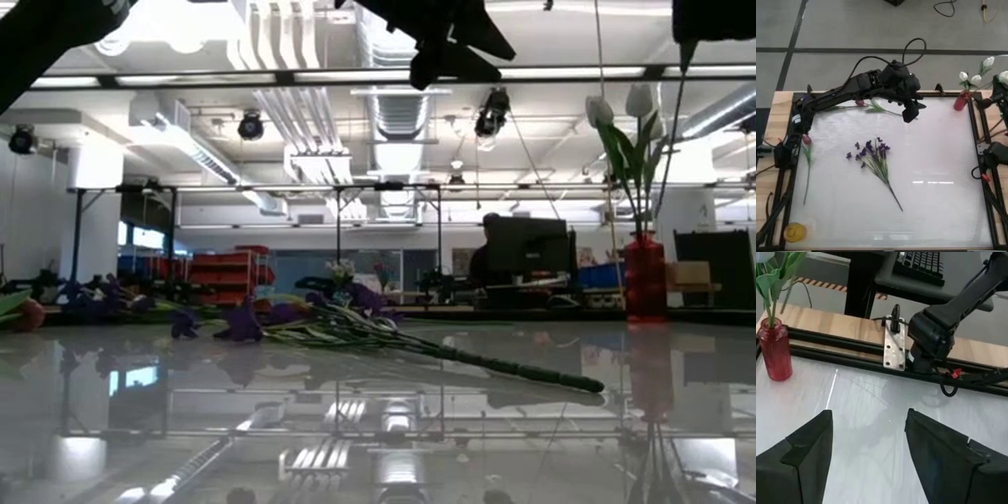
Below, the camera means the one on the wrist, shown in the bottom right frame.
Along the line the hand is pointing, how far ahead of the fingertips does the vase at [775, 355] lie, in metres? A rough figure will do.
about 0.31 metres
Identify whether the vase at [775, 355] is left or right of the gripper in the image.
left
